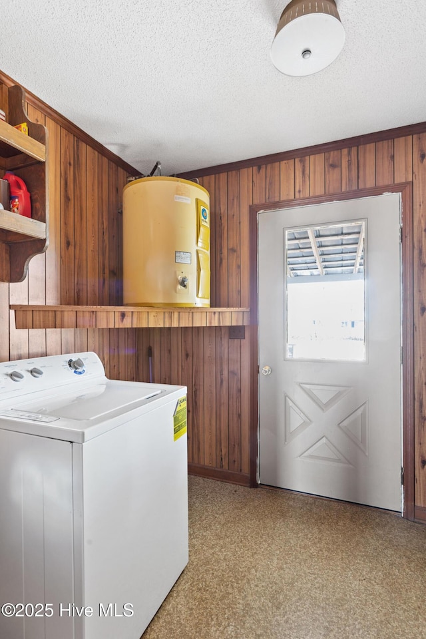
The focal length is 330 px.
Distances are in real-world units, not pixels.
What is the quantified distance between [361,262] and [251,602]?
1.95 m

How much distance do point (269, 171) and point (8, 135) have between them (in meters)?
1.66

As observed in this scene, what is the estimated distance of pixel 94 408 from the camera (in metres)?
1.30

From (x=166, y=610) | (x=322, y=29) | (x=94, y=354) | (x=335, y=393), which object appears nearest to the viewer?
(x=322, y=29)

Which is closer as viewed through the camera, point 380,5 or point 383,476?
point 380,5

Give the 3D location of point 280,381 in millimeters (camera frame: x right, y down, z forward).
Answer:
(485, 442, 2375)

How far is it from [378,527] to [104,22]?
286cm

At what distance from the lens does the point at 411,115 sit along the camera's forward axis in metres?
1.90

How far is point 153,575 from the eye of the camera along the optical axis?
4.53 feet

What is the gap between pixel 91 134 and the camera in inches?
80.5

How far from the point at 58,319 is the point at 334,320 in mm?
1688

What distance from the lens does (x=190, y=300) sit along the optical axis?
6.66 ft

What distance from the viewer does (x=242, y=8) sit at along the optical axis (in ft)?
4.05

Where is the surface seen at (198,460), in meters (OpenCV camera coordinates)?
(-0.12, 1.13, 2.64)

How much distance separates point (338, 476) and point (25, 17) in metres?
2.87

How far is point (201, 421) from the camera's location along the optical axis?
2627 mm

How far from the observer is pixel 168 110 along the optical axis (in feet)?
6.03

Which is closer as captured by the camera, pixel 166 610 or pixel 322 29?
pixel 322 29

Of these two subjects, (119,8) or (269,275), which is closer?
(119,8)

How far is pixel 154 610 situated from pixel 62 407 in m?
0.95

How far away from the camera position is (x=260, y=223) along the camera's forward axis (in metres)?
2.42

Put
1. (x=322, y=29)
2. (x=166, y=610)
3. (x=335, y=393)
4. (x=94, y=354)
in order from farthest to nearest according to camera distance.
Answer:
(x=335, y=393) → (x=94, y=354) → (x=166, y=610) → (x=322, y=29)

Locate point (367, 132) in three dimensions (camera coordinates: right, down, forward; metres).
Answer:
(0.98, -1.18, 2.08)
